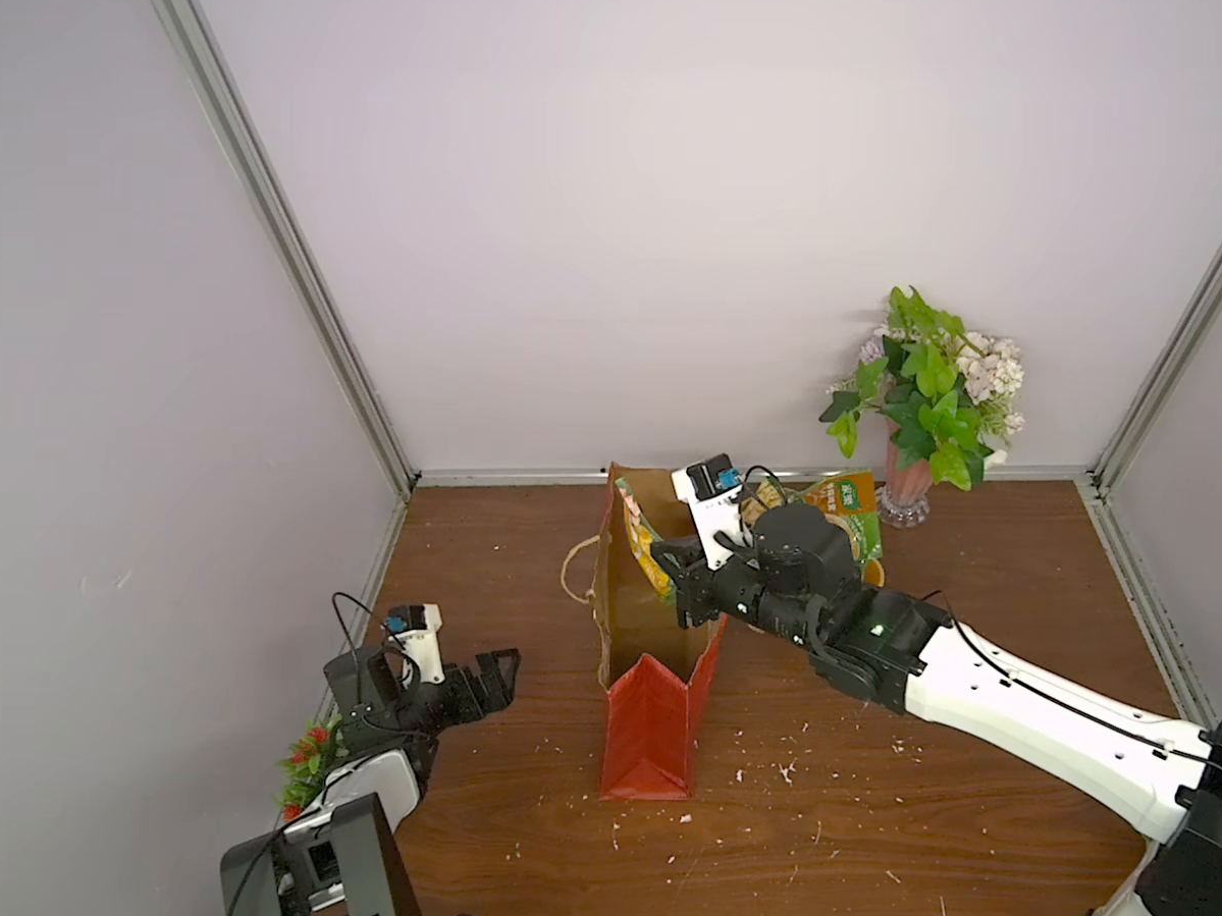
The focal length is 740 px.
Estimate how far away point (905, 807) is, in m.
0.88
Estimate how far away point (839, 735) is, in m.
0.94
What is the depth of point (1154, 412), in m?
1.12
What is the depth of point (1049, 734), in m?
0.48
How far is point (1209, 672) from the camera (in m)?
1.05
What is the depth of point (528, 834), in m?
0.88
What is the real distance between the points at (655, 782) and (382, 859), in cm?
43.9
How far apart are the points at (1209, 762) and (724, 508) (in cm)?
37.5
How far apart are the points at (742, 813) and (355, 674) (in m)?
0.46
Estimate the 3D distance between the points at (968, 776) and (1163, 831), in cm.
48.2
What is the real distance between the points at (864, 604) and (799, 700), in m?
0.43
